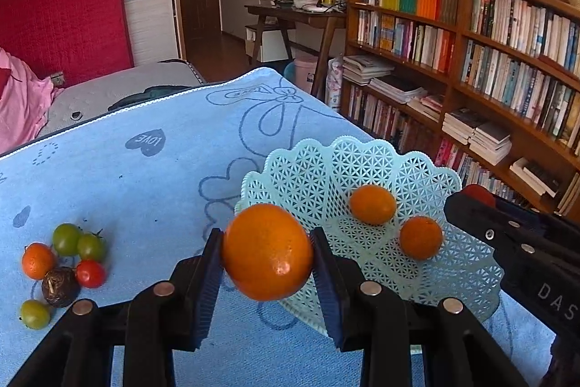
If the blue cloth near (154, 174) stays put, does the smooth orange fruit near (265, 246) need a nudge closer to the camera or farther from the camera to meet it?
farther
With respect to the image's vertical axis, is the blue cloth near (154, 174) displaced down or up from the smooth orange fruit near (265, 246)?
up
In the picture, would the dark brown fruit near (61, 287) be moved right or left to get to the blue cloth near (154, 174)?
right
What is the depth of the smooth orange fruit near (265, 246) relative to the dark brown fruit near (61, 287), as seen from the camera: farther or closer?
closer
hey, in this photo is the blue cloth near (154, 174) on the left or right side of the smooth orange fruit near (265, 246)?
left
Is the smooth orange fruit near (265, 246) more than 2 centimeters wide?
Yes
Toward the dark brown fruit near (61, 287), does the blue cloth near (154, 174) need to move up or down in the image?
down
